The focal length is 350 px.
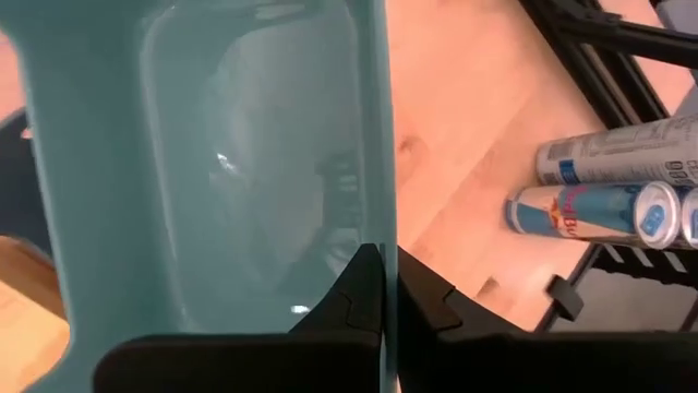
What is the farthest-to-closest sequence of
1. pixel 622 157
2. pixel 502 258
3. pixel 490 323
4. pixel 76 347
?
1. pixel 502 258
2. pixel 622 157
3. pixel 76 347
4. pixel 490 323

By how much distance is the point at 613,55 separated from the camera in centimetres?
41.8

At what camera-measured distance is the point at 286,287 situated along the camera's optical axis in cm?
18.7

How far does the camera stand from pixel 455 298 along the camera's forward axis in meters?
0.069

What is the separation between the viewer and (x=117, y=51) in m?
0.168

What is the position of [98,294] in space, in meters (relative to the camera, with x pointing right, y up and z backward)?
(-0.116, -0.043, -0.160)

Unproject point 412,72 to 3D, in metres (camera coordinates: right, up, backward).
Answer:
(0.060, 0.126, -0.349)

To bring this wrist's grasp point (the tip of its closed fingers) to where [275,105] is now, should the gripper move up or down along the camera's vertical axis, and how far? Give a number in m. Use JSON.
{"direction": "up", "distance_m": 0.066}

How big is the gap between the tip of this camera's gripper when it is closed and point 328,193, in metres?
0.073

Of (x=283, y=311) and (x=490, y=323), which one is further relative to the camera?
(x=283, y=311)

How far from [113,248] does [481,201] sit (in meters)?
0.328

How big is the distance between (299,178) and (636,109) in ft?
1.590

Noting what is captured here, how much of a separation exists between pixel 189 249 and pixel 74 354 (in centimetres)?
6.5

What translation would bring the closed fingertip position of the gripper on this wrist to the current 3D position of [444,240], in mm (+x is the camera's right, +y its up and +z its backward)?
(84, -22, -251)

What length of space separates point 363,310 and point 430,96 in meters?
0.326

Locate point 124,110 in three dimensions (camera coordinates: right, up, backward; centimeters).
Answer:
(-11.4, 4.5, -17.6)

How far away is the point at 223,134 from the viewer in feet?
0.602

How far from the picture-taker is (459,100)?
0.368 m

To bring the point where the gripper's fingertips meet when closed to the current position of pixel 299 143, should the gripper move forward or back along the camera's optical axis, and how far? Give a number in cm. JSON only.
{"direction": "forward", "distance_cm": 6.7}

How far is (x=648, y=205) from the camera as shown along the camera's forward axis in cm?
26.6

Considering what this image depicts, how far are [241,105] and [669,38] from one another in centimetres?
40.6

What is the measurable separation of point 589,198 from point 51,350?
1.423 feet

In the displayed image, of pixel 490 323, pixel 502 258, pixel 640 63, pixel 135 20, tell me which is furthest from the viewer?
pixel 640 63

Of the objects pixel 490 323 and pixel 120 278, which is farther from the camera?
pixel 120 278

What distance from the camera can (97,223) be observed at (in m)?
0.162

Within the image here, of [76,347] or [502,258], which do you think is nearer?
[76,347]

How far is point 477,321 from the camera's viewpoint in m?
0.060
